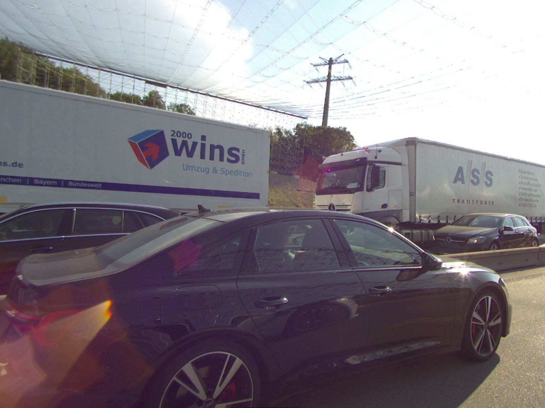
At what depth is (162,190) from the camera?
8.00 m

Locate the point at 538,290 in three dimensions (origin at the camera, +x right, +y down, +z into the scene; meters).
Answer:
(4.94, 1.55, 6.32)

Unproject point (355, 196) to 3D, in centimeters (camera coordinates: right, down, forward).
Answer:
(268, -23, 1096)

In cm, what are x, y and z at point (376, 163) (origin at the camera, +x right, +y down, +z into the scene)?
(353, -134, 1145)

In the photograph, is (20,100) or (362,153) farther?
(362,153)

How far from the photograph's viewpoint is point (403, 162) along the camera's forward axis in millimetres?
12166

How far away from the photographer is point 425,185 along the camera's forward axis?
1277 cm

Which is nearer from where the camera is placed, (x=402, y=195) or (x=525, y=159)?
(x=402, y=195)

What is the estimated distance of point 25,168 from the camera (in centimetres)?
654

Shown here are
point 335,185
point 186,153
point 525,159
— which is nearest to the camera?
point 186,153

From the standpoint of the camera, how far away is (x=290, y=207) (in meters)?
76.3

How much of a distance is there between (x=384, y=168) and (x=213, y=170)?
20.1 feet

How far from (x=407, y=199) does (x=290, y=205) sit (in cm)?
6487

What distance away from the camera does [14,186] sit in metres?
6.47

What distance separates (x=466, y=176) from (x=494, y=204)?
285cm

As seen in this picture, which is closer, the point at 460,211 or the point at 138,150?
the point at 138,150

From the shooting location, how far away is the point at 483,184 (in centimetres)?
1527

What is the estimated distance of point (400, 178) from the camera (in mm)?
12067

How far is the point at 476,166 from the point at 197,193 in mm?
12625

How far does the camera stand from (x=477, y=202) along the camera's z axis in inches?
586

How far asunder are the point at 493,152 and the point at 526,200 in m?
4.22

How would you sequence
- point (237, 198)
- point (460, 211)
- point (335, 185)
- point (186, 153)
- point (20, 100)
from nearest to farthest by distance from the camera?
1. point (20, 100)
2. point (186, 153)
3. point (237, 198)
4. point (335, 185)
5. point (460, 211)

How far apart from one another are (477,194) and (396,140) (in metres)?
5.62
